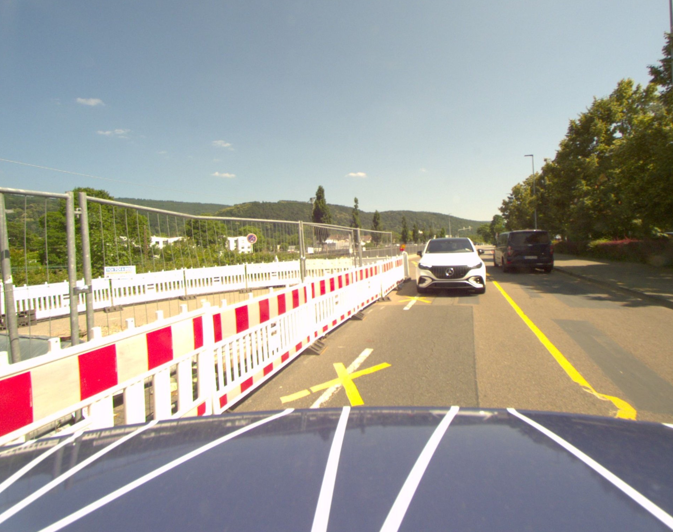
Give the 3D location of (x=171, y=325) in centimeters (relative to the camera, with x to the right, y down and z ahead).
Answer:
(-400, 142, 805)

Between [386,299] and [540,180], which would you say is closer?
[386,299]

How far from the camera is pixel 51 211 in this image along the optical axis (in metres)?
76.9

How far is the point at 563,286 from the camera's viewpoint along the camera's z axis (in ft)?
35.4

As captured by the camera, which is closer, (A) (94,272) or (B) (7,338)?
(B) (7,338)

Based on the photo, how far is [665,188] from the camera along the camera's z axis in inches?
434

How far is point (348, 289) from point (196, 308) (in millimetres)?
5940

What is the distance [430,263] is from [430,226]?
61.7 meters

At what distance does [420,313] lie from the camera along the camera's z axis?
7.51 metres

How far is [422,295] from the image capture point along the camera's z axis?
9960mm

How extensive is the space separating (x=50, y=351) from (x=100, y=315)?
1016 cm

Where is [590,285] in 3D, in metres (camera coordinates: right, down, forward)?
(8.67, 0.67, 10.69)

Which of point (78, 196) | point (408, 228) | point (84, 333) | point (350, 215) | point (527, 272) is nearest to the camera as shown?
point (84, 333)

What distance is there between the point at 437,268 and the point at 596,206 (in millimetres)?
16842

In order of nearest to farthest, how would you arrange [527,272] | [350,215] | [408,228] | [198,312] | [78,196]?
1. [198,312]
2. [527,272]
3. [350,215]
4. [408,228]
5. [78,196]

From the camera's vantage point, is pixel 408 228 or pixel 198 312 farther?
pixel 408 228

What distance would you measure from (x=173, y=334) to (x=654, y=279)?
14023 mm

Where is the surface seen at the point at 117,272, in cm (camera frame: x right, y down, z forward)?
(-1095, 30, 1651)

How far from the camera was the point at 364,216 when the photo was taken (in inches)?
1200

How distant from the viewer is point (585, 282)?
444 inches

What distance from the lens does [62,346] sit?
2.19 m

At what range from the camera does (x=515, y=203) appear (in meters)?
46.2

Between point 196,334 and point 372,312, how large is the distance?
18.8 feet
